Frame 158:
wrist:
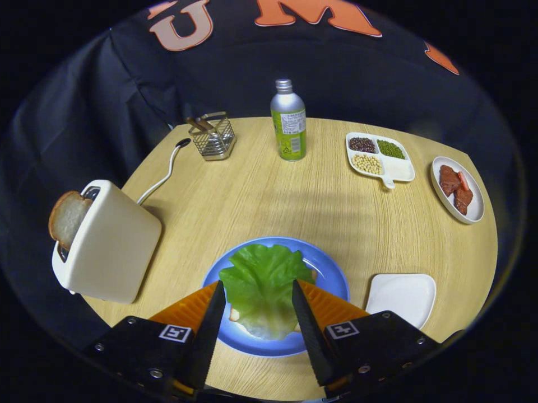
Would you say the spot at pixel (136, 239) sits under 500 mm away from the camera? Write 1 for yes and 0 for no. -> 1
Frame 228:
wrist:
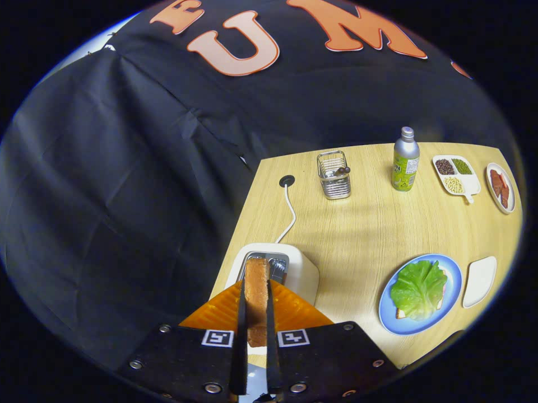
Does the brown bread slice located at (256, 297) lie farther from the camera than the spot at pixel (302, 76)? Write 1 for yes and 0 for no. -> 0
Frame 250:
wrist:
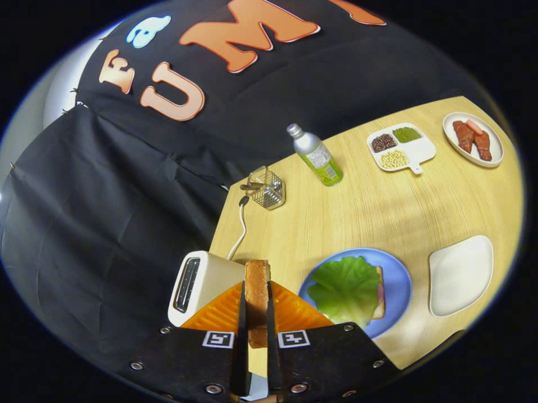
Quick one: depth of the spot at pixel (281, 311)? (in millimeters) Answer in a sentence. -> The depth at the spot at pixel (281, 311) is 92 mm.
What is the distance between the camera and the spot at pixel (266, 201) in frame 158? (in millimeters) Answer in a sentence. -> The distance from the camera to the spot at pixel (266, 201) in frame 158 is 343 mm.
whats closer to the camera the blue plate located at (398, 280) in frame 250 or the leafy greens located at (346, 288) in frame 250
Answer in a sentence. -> Measured from the camera, the closer of the blue plate located at (398, 280) in frame 250 and the leafy greens located at (346, 288) in frame 250 is the blue plate.
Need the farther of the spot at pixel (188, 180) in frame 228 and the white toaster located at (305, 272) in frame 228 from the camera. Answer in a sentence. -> Of the spot at pixel (188, 180) in frame 228 and the white toaster located at (305, 272) in frame 228, the one farther from the camera is the spot at pixel (188, 180) in frame 228.
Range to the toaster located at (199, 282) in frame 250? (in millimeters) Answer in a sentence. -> Seen from the camera, the toaster located at (199, 282) in frame 250 lies at a depth of 301 mm.
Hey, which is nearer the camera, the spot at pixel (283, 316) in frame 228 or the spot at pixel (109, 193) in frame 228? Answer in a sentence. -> Of the spot at pixel (283, 316) in frame 228 and the spot at pixel (109, 193) in frame 228, the one in front from the camera's view is the spot at pixel (283, 316) in frame 228.
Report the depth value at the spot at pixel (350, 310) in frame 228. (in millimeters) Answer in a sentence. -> The depth at the spot at pixel (350, 310) in frame 228 is 286 mm.
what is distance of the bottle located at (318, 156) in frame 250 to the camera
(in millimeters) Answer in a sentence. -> The distance from the camera to the bottle located at (318, 156) in frame 250 comes out to 378 mm.
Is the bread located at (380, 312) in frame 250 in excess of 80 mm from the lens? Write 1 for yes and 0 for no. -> 1
